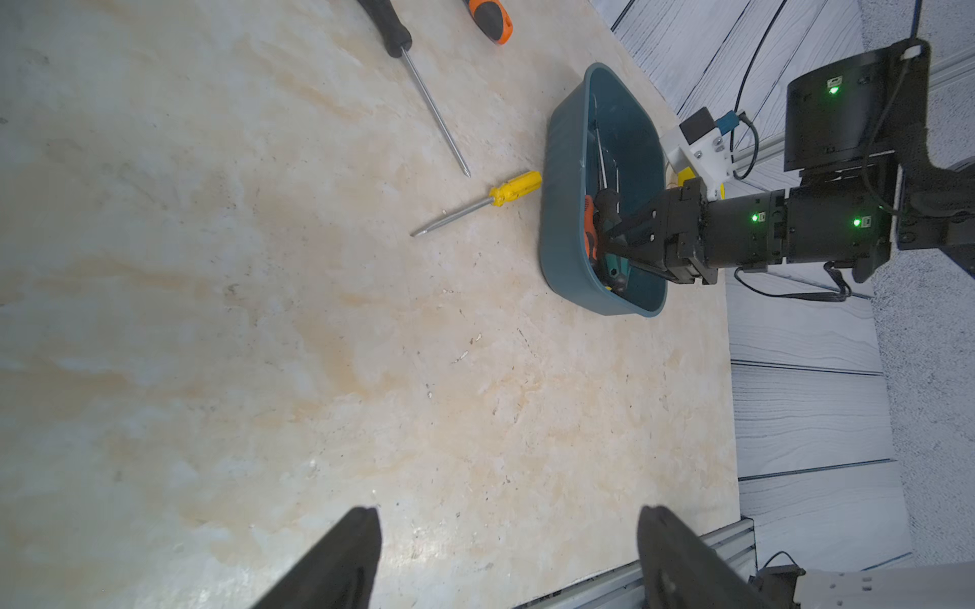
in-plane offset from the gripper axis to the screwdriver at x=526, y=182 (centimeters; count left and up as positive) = [-2.8, 5.0]
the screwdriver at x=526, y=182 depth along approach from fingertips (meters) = 0.294
